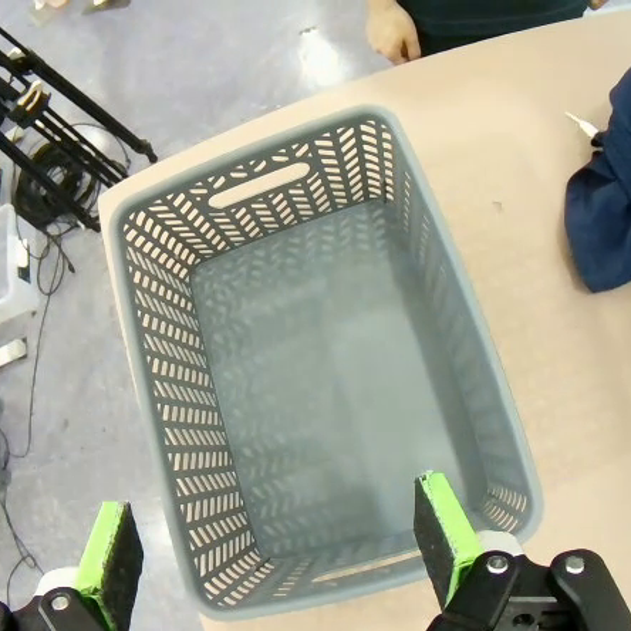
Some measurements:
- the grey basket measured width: 22 cm
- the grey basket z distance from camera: 43 cm
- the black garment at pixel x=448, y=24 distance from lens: 62 cm
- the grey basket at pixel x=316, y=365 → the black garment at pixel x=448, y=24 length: 56 cm
